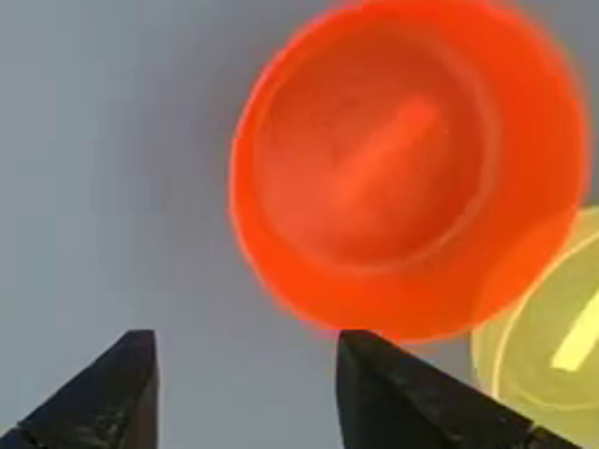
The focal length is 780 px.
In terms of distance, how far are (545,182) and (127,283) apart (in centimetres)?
16.5

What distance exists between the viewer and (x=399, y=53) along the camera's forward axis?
0.305 meters

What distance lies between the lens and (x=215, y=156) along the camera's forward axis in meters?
0.300

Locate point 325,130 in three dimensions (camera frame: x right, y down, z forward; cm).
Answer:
(0.9, -3.6, 30.5)

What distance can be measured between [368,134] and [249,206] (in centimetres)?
5.6

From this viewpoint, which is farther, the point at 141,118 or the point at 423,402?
the point at 141,118

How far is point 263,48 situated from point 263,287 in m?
0.096

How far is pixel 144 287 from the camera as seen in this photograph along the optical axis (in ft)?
1.007

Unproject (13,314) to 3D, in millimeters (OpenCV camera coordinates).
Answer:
(-114, 36, 294)

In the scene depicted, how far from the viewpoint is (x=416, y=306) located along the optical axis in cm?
31.5

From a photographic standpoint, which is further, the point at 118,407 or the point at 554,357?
the point at 554,357

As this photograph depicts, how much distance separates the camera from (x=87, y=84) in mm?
279

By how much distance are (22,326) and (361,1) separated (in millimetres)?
179

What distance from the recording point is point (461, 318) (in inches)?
12.09

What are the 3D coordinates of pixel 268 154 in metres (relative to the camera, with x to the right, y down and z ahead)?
(-0.013, -0.027, 0.301)

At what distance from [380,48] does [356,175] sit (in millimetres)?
49

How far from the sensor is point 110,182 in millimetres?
292

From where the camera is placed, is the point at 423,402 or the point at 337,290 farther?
the point at 337,290

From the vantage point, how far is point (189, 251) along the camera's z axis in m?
0.308

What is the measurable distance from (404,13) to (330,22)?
3.0 cm

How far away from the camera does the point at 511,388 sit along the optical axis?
348 mm
